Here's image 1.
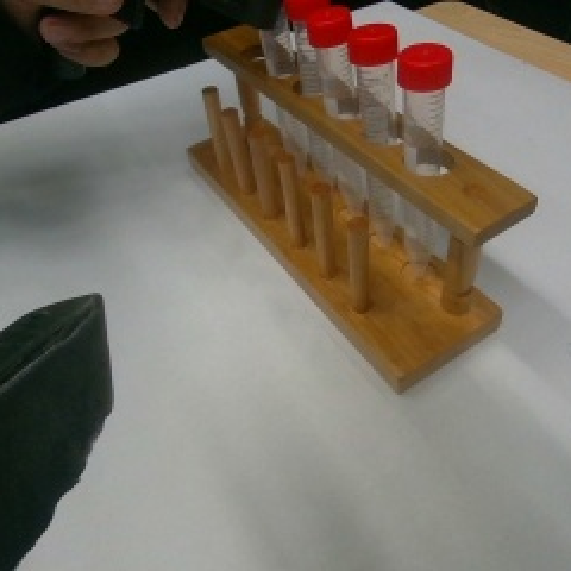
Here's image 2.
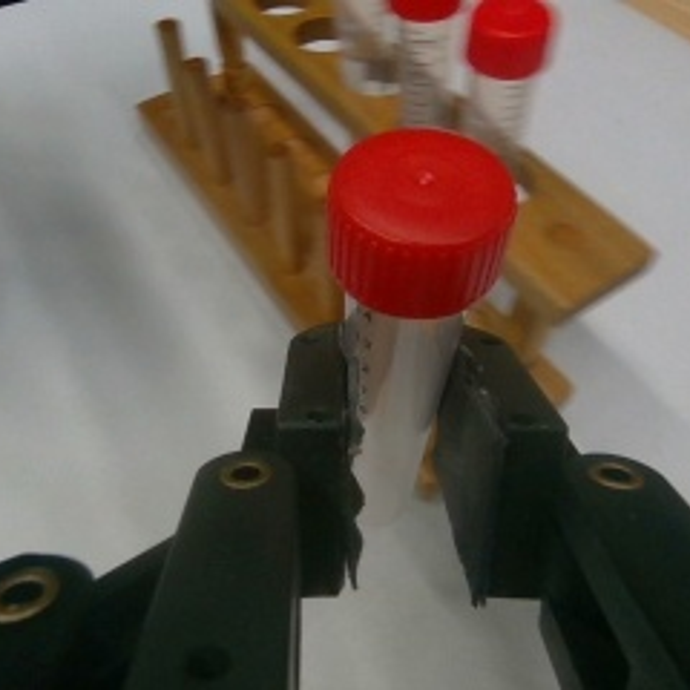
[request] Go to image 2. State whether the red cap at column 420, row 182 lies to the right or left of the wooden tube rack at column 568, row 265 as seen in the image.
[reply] left
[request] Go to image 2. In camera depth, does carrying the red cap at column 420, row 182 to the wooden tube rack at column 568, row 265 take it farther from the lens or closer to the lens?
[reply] farther
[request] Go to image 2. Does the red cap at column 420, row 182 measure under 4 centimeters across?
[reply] yes
